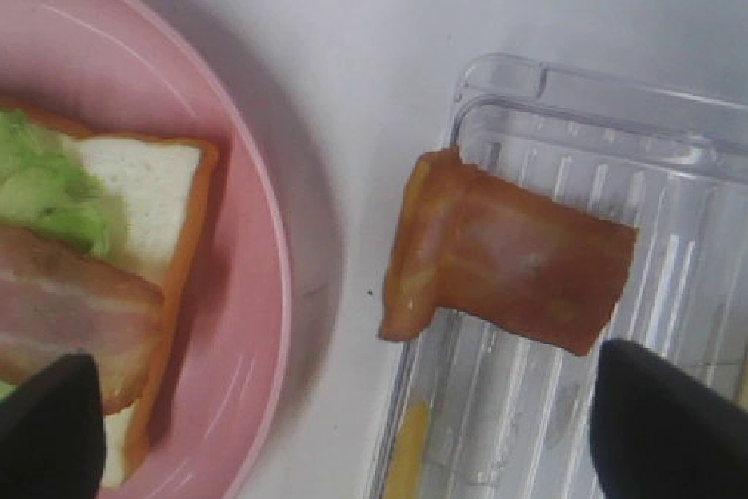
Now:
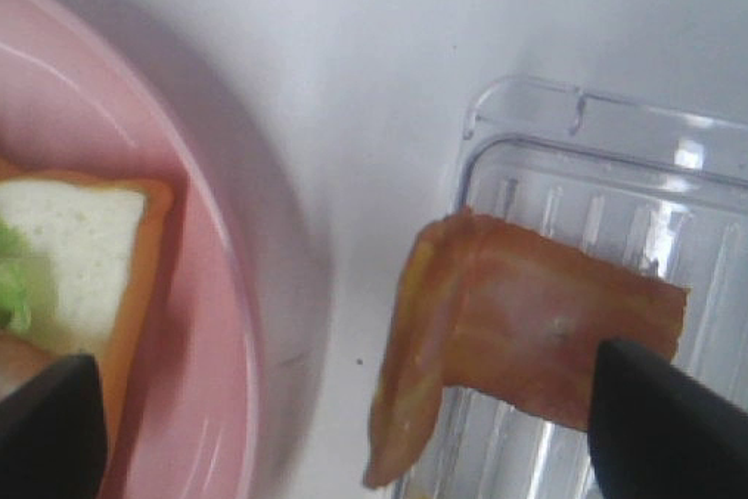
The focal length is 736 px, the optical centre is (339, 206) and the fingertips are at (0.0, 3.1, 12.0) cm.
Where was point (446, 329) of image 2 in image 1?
[441, 244]
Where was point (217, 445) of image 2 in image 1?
[254, 355]
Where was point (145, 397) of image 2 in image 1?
[193, 320]
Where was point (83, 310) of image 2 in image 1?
[149, 241]
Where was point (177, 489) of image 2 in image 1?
[218, 397]
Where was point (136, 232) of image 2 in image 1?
[192, 180]
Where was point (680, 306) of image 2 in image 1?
[631, 242]
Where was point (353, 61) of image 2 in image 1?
[366, 45]
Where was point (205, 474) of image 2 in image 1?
[243, 381]
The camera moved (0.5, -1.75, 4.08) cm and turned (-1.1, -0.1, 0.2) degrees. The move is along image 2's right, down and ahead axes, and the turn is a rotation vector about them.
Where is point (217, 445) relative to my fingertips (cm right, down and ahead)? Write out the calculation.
Same point in image 1: (254, 355)
Lens distortion: small
Corrected for the turn = (254, 355) rotated by (1.1, 0.1, -0.2) degrees = (256, 341)
Parallax in y = 341 - 445 = -104 px
Pixels from centre = 341 - 206 = 135 px
Depth = (focal length · move down - pixels from centre · move ahead) / parallax = (736 · (-1.75) - 135 · 4.08) / (-104) = (-1288 - 550.8) / (-104) = -1838.8 / (-104) = 17.7 cm
Right of the camera = (x - centre x) · depth / focal length = (217 - 339) · 17.7 / 736 = -2.9 cm
Down from the camera = (y - centre y) · depth / focal length = (445 - 206) · 17.7 / 736 = 5.7 cm
From the fingertips = (right, down, depth) - fingertips = (-2.9, 5.7, 17.7) - (0.0, 3.1, 12.0) = (-2.9, 2.6, 5.7) cm
Between the fingers? no
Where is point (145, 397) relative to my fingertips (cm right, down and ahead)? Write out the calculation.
Same point in image 1: (193, 320)
Lens distortion: small
Corrected for the turn = (193, 320) rotated by (1.1, 0.1, -0.2) degrees = (195, 306)
Parallax in y = 306 - 397 = -91 px
Pixels from centre = 306 - 206 = 100 px
Depth = (focal length · move down - pixels from centre · move ahead) / parallax = (736 · (-1.75) - 100 · 4.08) / (-91) = (-1288 - 408) / (-91) = -1696 / (-91) = 18.6 cm
Right of the camera = (x - centre x) · depth / focal length = (145 - 339) · 18.6 / 736 = -4.9 cm
Down from the camera = (y - centre y) · depth / focal length = (397 - 206) · 18.6 / 736 = 4.8 cm
From the fingertips = (right, down, depth) - fingertips = (-4.9, 4.8, 18.6) - (0.0, 3.1, 12.0) = (-4.9, 1.7, 6.6) cm
Between the fingers? no
